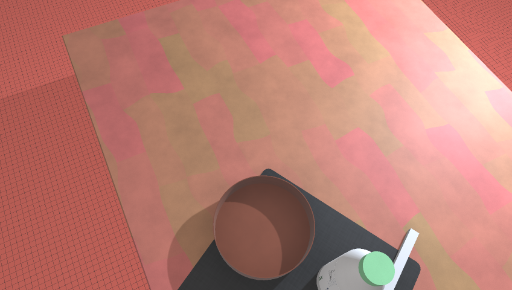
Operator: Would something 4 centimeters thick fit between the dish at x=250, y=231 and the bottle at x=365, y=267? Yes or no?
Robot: no
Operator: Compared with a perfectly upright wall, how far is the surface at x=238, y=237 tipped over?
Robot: approx. 90 degrees
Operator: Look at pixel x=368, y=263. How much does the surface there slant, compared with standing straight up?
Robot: approx. 90 degrees
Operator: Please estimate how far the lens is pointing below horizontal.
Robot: approx. 63 degrees
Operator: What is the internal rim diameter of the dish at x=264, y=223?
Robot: approx. 14 centimeters
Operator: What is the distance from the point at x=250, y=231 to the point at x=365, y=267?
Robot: approx. 20 centimeters
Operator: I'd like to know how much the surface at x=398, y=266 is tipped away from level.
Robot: approx. 0 degrees
